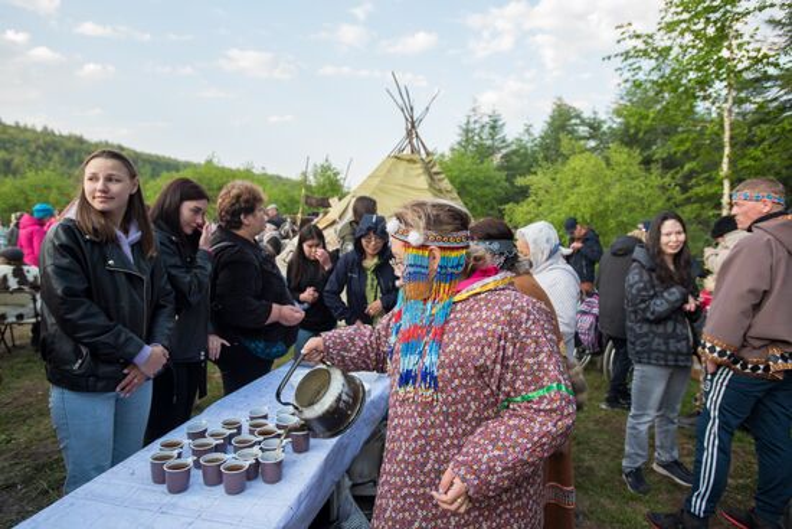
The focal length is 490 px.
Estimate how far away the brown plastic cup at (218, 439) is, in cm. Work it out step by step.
Endpoints: (218, 428), (218, 452)
Actual size ~ 9.3 cm
Apparent size = 452 - 428 = 24 px
Depth = focal length * actual size / apparent size = 490 * 9.3 / 24 = 189.9 cm
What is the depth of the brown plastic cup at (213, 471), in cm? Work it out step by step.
Endpoints: (213, 452), (213, 486)
Actual size ~ 11.7 cm
Apparent size = 486 - 452 = 34 px
Depth = focal length * actual size / apparent size = 490 * 11.7 / 34 = 168.6 cm
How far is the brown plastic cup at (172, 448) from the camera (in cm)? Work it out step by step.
Endpoints: (159, 447), (184, 447)
Actual size ~ 9.5 cm
Apparent size = 184 - 159 = 25 px
Depth = focal length * actual size / apparent size = 490 * 9.5 / 25 = 186.2 cm
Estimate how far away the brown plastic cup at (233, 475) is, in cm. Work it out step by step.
Endpoints: (234, 459), (234, 495)
Actual size ~ 11.8 cm
Apparent size = 495 - 459 = 36 px
Depth = focal length * actual size / apparent size = 490 * 11.8 / 36 = 160.6 cm
